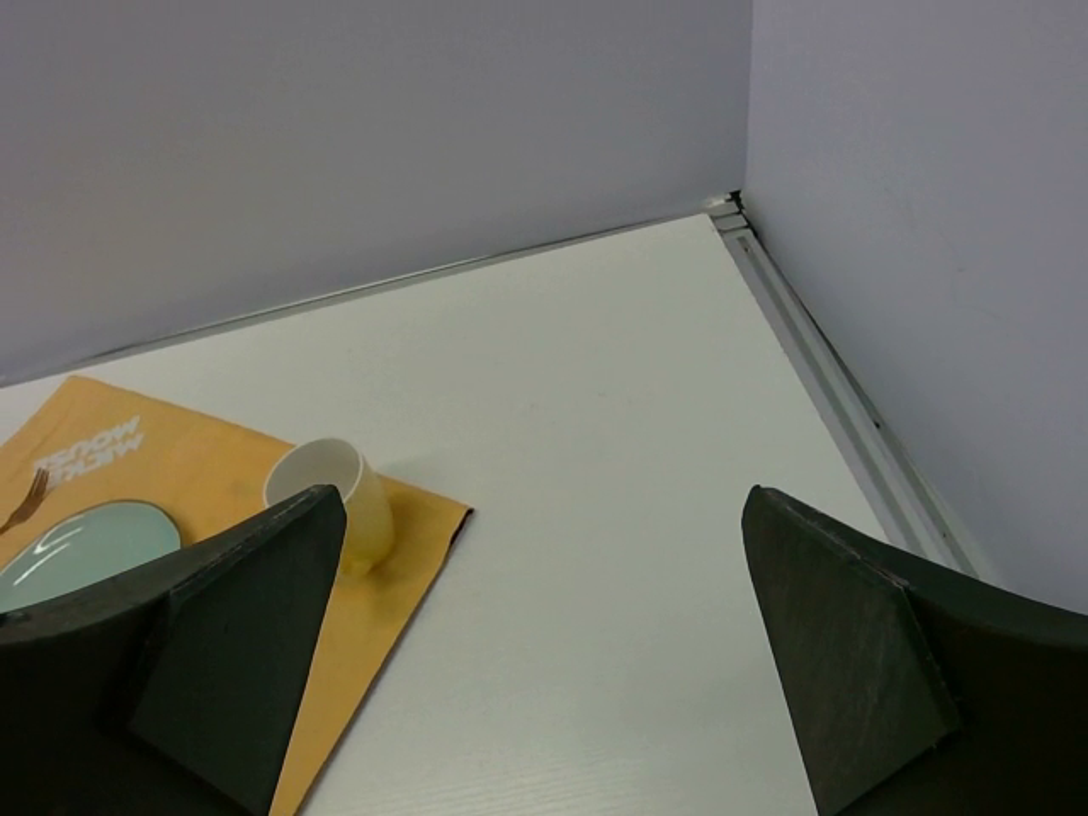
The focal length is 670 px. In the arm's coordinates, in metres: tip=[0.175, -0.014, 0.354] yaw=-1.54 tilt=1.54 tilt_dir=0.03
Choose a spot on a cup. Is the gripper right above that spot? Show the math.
Cup: at (334, 463)
Spot straight below the gripper: (646, 791)
Error right in the picture ~ -0.226 m
Error up in the picture ~ 0.231 m
Picture right, in the arm's axes = (cos(yaw), sin(yaw)) = (cos(-1.54), sin(-1.54)) = (0.031, -1.000)
Picture up, in the arm's axes = (-sin(yaw), cos(yaw)) = (1.000, 0.031)
Move = error right * picture right + error up * picture up = -0.226 * (0.031, -1.000) + 0.231 * (1.000, 0.031) = (0.224, 0.233) m
New position = tip + move = (0.175, -0.014) + (0.224, 0.233) = (0.399, 0.219) m
Distance to move = sqrt(0.224**2 + 0.233**2) = 0.323 m
Lined up (within 0.02 m)? 0.323 >= 0.02, so no
